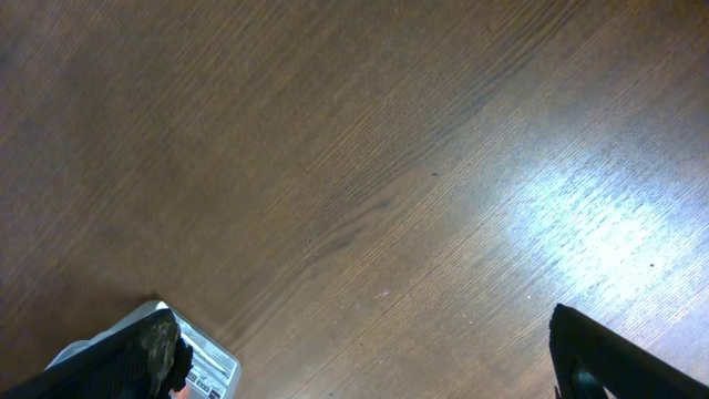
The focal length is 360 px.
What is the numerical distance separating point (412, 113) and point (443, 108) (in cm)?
2.7

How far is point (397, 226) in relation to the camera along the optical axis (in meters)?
0.32

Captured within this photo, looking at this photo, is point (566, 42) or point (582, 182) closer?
point (566, 42)

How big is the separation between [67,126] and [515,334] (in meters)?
0.45

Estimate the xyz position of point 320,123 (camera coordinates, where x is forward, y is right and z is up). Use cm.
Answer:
(30.6, -2.6, 6.4)

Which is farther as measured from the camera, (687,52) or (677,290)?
(677,290)

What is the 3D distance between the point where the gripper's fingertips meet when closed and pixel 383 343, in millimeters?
272

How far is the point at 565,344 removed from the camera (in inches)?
3.21

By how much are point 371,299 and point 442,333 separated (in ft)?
0.25

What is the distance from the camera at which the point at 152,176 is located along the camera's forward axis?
31.3 centimetres

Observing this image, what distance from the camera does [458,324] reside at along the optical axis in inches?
13.43

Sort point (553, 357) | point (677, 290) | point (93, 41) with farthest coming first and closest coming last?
point (677, 290)
point (93, 41)
point (553, 357)

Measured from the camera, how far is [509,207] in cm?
32.1

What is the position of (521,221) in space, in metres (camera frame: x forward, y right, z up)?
(0.323, 0.153, -0.021)

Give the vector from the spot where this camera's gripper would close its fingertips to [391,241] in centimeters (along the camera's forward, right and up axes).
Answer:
(23.1, 3.7, -0.4)

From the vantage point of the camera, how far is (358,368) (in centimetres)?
34.9

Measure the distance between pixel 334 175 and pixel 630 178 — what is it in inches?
10.40

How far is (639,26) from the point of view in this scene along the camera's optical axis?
294mm

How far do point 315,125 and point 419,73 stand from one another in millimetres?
97

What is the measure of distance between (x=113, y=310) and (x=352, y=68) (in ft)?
1.03

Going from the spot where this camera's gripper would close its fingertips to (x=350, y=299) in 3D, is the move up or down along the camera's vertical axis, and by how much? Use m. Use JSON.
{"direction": "down", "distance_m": 0.060}

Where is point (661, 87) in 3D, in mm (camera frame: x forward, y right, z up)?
(303, 264, 95)

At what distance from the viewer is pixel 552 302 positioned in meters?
0.34

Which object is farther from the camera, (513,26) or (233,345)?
(233,345)

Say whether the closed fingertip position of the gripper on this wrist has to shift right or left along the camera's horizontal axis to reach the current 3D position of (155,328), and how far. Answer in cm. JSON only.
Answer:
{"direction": "left", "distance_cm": 4.3}

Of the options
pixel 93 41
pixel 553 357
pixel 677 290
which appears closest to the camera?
pixel 553 357

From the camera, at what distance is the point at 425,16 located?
11.48 inches
